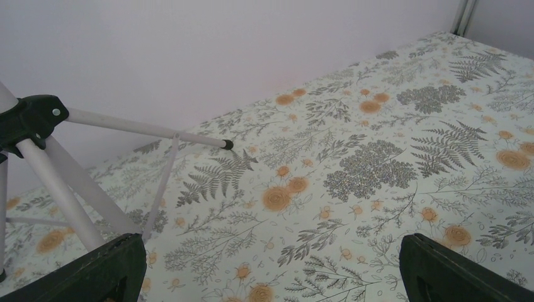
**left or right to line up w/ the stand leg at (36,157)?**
Left

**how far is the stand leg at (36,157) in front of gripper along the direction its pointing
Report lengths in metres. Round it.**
0.11 m

